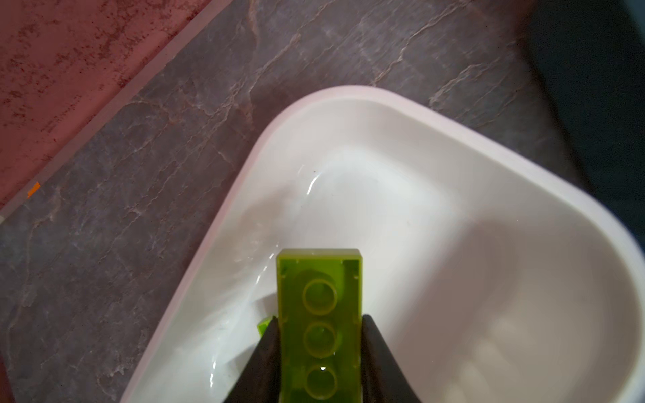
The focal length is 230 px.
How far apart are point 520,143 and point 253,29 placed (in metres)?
0.208

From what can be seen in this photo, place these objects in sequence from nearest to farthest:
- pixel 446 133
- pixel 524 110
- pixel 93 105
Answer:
1. pixel 446 133
2. pixel 524 110
3. pixel 93 105

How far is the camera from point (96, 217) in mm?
225

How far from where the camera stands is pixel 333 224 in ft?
0.524

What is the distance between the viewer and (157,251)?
0.669 ft

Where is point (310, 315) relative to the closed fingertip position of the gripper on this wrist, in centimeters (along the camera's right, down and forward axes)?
(-0.3, -1.2, -1.1)

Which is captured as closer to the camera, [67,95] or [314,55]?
[314,55]

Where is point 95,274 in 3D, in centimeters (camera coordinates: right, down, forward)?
(-22.1, 6.8, 22.2)

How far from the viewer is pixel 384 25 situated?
16.0 cm

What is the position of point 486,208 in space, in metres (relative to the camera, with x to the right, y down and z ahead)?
(0.091, 0.004, 0.124)

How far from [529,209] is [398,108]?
0.220 ft

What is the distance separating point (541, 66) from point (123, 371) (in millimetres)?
388

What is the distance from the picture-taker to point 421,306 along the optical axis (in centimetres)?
14.5

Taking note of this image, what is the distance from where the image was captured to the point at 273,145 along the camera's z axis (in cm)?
10.9

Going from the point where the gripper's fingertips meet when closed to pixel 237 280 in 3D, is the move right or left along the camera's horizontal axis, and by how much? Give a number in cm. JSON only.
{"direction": "left", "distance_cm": 5.6}

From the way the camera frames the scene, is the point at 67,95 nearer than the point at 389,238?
No

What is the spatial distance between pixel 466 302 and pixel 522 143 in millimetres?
95

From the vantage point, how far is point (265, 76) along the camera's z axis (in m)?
0.182

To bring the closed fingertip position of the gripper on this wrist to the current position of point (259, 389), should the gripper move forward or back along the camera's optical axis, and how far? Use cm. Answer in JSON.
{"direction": "back", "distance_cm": 3.1}

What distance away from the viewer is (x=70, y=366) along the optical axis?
0.747ft

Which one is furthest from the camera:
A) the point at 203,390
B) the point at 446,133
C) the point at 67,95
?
the point at 67,95

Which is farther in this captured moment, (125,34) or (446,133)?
(125,34)

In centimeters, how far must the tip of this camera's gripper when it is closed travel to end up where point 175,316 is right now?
7.9

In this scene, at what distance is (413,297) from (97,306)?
0.289 meters

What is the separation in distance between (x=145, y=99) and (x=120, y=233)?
121 millimetres

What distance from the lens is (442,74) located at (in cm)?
14.9

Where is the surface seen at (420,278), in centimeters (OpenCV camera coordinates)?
(6.5, 4.7, 14.6)
